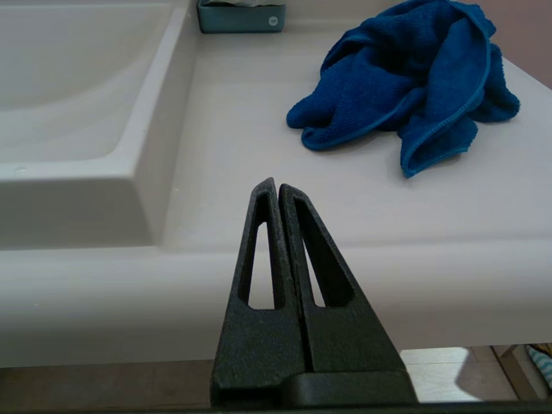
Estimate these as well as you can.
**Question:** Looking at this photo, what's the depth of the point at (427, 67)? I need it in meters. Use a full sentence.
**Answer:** The distance between the lens and the point at (427, 67) is 0.326 metres.

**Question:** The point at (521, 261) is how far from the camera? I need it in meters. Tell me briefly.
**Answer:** The point at (521, 261) is at a depth of 0.222 metres.

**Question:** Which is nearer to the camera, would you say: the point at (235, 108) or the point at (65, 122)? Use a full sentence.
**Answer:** Comparing the point at (235, 108) and the point at (65, 122), the smaller distance from the camera belongs to the point at (235, 108).

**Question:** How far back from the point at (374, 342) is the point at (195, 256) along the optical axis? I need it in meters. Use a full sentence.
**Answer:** Relative to the camera, the point at (195, 256) is deeper than the point at (374, 342) by 0.137 metres.

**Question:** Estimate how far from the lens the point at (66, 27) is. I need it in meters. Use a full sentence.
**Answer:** The point at (66, 27) has a depth from the camera of 0.417 metres.

